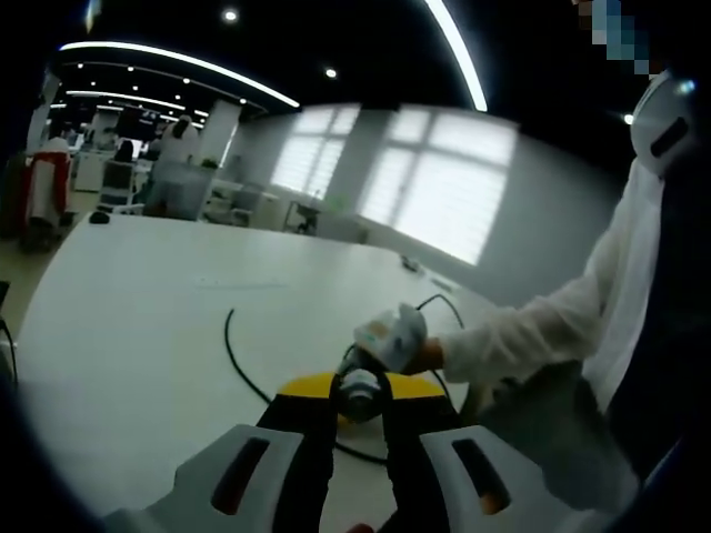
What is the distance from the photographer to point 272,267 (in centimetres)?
76.9

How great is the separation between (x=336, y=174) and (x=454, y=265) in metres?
2.08

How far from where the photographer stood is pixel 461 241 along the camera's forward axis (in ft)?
7.46

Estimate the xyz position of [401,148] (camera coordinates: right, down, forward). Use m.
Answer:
(0.541, -1.485, 2.629)

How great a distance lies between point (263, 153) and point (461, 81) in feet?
13.18

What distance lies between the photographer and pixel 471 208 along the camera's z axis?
86.56 inches

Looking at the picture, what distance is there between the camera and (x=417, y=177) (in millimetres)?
2538

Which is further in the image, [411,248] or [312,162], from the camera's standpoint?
[312,162]

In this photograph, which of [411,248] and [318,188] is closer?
[411,248]

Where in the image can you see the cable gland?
(359, 390)

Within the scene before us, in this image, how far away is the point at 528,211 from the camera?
6.035 ft

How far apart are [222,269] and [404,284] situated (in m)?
0.88

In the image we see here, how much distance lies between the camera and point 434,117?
2351 millimetres

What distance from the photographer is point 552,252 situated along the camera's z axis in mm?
1697

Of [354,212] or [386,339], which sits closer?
[386,339]

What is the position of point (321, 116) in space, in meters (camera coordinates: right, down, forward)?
(-0.627, -2.597, 3.397)

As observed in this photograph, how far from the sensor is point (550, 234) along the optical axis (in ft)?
5.60

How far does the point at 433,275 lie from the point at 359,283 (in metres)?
1.04
